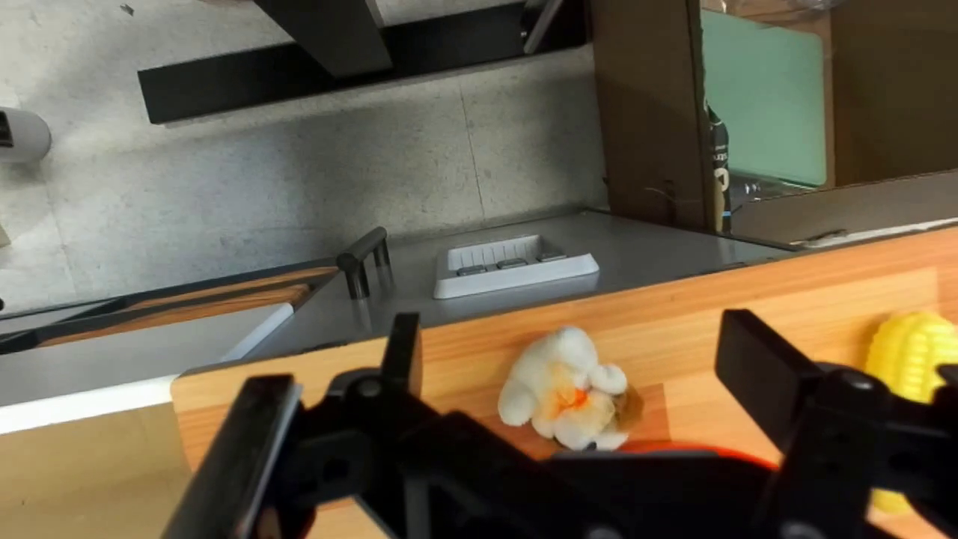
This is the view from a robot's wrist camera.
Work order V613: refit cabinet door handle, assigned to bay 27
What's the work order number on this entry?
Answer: V613
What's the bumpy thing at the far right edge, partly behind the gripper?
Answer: It's a bright yellow object with rows of bumps, like a toy corn cob.
To pick up the stuffed animal seen at x=551, y=379, how wide is it across? Roughly is fine.
Answer: 0.04 meters
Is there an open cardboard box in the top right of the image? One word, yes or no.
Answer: Yes
In this picture, how far from the camera is the stuffed animal seen at x=551, y=379? Roughly is fine.
Answer: 0.21 meters.
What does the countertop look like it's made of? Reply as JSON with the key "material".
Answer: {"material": "wood"}
